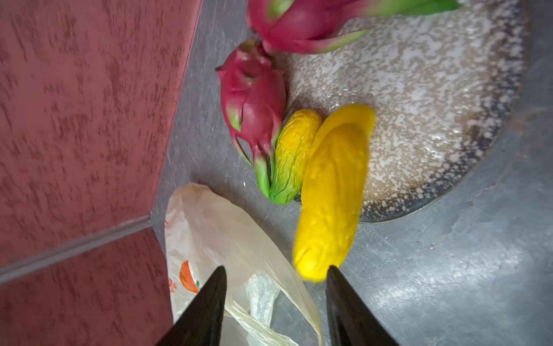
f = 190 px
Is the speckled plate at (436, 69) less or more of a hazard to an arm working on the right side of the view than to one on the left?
more

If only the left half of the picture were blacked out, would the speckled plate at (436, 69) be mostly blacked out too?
no

